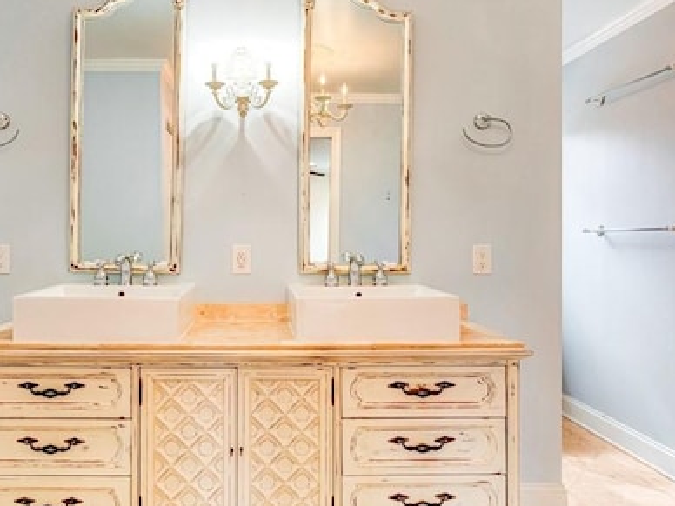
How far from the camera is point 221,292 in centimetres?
214

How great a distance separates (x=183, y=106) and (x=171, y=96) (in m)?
0.06

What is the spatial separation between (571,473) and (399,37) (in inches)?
85.1

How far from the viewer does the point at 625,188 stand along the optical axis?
3.09 m

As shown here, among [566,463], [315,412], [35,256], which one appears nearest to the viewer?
[315,412]

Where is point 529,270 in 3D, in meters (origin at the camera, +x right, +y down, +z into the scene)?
(0.77, 0.07, 2.32)

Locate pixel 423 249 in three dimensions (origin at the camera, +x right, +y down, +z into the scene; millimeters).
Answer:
(337, -18, 2246)

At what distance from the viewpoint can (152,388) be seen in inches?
63.6

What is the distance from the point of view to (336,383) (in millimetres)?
1696

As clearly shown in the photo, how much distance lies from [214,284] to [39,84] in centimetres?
108

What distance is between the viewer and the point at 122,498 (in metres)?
1.61

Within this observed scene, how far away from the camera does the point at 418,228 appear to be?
224 centimetres

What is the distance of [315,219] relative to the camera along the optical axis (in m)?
2.17

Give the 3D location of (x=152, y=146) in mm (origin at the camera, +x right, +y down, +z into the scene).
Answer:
(-741, -424, 2042)

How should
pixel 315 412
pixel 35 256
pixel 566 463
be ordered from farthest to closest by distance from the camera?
pixel 566 463 → pixel 35 256 → pixel 315 412

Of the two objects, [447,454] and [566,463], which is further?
[566,463]

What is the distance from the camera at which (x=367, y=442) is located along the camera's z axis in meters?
1.71

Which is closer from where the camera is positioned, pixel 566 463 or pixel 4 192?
pixel 4 192

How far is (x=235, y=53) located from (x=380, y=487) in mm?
1629

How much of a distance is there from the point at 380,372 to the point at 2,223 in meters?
1.58

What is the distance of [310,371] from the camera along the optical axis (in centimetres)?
169

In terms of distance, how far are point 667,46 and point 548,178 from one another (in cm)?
111

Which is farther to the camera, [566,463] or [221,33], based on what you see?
[566,463]
